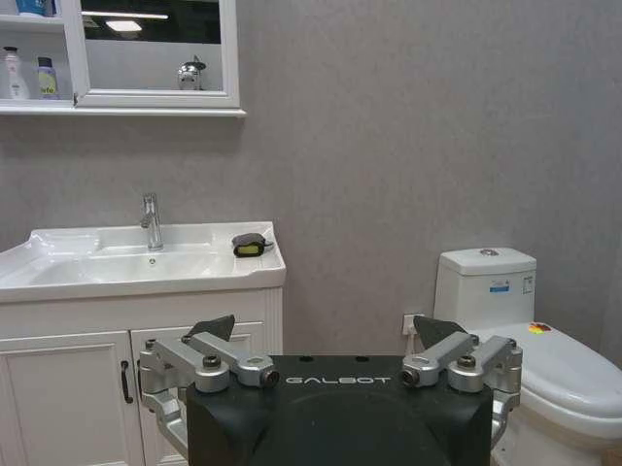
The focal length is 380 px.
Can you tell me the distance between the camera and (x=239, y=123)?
4.257 ft

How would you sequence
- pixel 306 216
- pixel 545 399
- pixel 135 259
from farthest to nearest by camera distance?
pixel 306 216 > pixel 135 259 > pixel 545 399

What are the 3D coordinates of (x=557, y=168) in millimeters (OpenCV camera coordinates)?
(1031, -277, 1549)

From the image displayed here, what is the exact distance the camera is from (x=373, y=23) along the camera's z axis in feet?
4.255

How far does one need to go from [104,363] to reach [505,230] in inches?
59.81

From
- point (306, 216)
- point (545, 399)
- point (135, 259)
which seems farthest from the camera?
point (306, 216)

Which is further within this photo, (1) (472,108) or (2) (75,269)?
(1) (472,108)

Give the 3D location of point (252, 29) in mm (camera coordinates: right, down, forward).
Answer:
(-178, -675, 1236)

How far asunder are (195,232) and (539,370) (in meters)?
1.189

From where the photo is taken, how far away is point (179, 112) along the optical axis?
1155 millimetres

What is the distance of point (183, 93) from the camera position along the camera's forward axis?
1.146 metres

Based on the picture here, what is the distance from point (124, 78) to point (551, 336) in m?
1.662

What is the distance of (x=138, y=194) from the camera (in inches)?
51.04

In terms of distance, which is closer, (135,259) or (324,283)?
(135,259)

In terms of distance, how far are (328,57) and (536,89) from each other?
830 mm

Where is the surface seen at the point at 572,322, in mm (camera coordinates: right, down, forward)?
(1236, 406, 1748)

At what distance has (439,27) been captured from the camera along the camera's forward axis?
4.395 feet

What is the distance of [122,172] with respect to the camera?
127.1 centimetres

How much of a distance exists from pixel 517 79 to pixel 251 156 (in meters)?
1.050

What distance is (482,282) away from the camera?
1.413 metres

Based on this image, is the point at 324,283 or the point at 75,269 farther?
the point at 324,283

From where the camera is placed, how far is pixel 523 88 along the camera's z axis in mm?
1445

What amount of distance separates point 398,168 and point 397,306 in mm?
566
